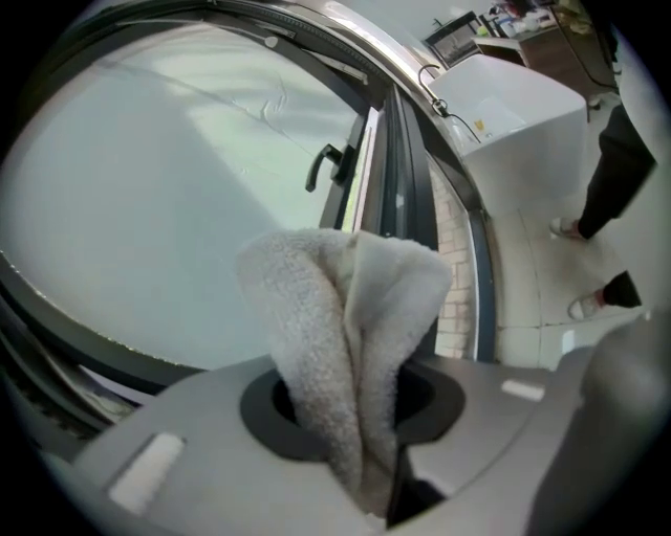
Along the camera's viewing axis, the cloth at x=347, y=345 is 7.0 centimeters out.
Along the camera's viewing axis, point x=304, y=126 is 27.9 centimeters out.
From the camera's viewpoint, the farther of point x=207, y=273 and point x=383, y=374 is point x=207, y=273.
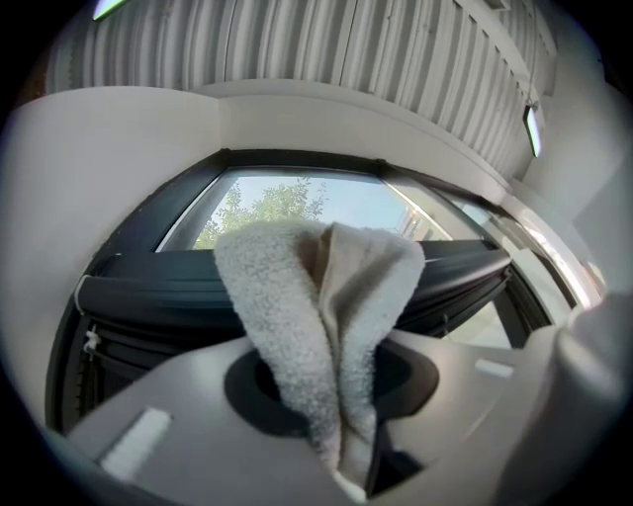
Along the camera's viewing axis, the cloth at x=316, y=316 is 6.9 centimeters out.
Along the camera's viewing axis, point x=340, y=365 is 6.9 centimeters out.
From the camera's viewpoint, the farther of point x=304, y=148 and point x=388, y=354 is point x=304, y=148.
